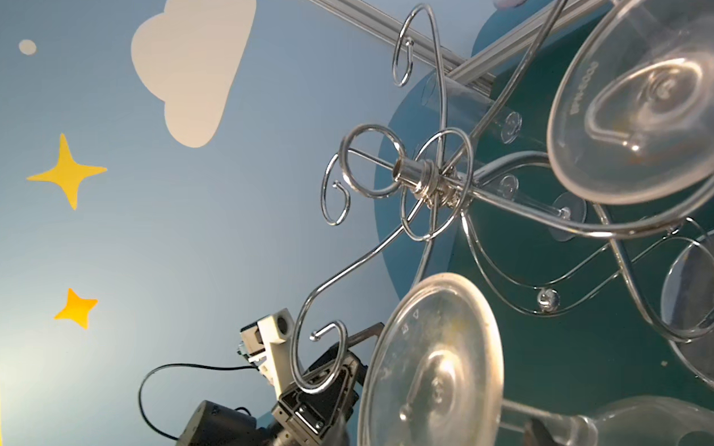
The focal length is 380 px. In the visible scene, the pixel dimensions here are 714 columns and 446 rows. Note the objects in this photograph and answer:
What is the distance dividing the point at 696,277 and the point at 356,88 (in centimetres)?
68.4

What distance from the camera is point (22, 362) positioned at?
28.27 inches

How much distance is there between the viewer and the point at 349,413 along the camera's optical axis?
0.39 meters

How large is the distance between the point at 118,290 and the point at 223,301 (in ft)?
0.53

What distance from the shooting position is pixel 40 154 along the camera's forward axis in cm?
71.5

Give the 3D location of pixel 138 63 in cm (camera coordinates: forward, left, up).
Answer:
(74.1, 36.3, 25.7)

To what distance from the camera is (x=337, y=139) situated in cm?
82.2

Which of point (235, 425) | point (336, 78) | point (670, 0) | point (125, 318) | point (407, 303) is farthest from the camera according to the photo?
point (336, 78)

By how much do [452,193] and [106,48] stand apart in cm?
74.9

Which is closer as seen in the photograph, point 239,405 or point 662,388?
point 662,388

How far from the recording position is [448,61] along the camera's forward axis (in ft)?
2.79

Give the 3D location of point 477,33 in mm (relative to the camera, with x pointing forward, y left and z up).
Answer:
(742, -245, 358)

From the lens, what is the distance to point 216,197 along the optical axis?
77.3cm

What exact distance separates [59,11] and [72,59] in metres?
0.07

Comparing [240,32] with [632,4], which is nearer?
[632,4]

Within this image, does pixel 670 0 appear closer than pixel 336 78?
Yes

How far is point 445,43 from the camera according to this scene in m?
0.82

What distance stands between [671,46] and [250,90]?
0.77m

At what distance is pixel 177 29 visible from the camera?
0.75 metres

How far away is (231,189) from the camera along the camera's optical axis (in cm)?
77.9

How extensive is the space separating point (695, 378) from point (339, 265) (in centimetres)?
63.0

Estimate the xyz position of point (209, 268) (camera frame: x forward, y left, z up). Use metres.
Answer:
(0.774, 0.262, -0.077)

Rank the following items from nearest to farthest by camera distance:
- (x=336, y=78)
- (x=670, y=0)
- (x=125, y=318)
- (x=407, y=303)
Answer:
(x=670, y=0) < (x=407, y=303) < (x=125, y=318) < (x=336, y=78)
